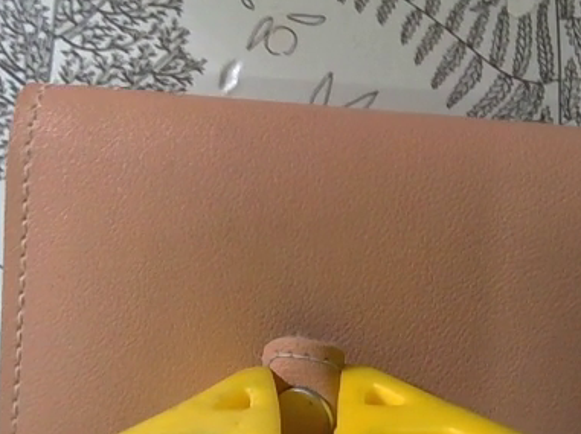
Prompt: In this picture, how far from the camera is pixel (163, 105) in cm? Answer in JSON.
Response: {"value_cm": 10}

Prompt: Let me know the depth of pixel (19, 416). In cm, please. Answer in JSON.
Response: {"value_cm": 10}

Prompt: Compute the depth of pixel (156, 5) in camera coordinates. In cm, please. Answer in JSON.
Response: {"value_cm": 11}

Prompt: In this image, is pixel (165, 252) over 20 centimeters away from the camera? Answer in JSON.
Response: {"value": false}

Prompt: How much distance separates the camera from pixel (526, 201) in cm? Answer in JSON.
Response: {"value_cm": 9}

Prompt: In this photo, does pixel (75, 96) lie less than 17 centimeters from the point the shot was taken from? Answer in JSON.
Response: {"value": true}

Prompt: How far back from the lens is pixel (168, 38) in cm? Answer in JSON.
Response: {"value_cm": 11}

